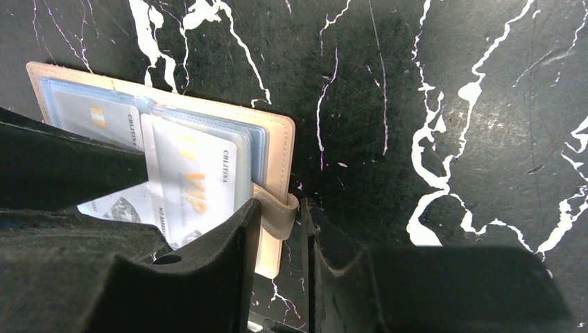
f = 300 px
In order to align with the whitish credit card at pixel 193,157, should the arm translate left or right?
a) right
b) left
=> b)
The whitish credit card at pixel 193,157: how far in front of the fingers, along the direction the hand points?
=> 0.019 meters
